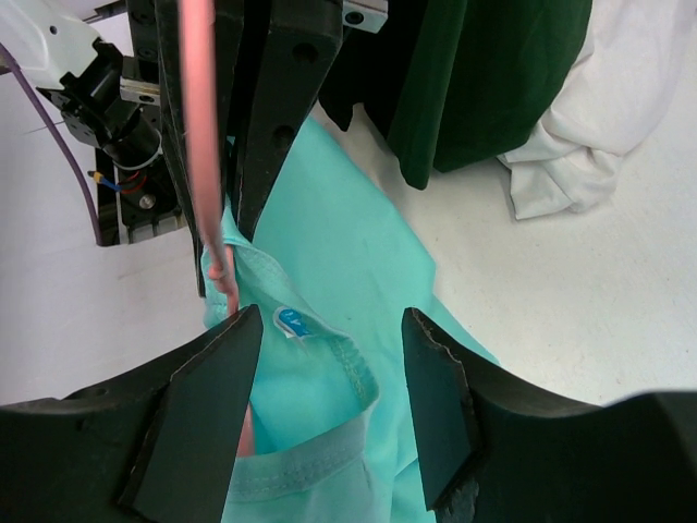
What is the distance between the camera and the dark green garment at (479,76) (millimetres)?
327 millimetres, roughly.

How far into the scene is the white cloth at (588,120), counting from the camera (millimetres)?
The camera is 391 millimetres from the white cloth at (588,120).

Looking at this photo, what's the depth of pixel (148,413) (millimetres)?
I'd say 67 millimetres.

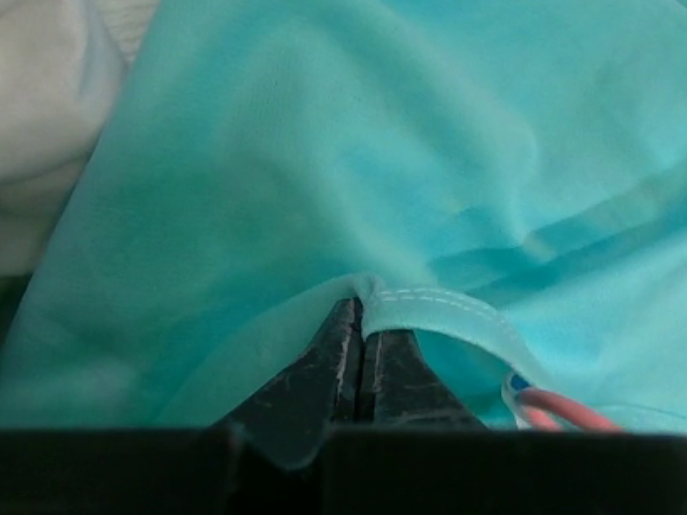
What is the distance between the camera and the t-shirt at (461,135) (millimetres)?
205 millimetres, roughly.

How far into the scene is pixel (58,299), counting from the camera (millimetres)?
The camera is 200 millimetres from pixel (58,299).

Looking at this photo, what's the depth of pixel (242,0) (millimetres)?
I'd say 181 millimetres.

